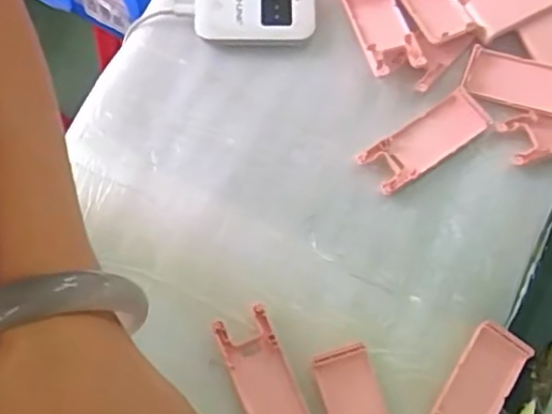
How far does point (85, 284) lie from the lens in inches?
9.28

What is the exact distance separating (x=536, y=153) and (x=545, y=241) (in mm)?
69

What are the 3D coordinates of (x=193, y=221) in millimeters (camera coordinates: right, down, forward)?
(-61, 11, 486)

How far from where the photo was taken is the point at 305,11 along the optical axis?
0.536 metres

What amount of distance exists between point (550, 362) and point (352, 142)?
8.24 inches

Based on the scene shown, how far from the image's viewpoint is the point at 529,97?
0.514 meters

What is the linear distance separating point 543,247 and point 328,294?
0.160 metres

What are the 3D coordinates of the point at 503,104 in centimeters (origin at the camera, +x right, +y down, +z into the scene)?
(17.5, -7.9, 51.7)

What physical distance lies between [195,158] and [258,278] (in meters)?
0.106

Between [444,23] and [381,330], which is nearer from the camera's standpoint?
[381,330]

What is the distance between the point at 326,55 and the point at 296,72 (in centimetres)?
2.8

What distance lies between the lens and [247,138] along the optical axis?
50.8 cm

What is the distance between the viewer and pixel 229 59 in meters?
0.541

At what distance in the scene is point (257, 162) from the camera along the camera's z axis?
501mm

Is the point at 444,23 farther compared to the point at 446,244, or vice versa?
the point at 444,23

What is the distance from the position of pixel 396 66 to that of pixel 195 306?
0.796ft

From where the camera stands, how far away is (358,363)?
0.444 m

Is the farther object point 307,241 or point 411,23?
point 411,23

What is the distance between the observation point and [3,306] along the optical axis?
0.229 metres

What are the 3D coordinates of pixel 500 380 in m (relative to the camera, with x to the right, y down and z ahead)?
(0.149, 0.115, 0.440)

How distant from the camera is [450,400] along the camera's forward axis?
1.442ft
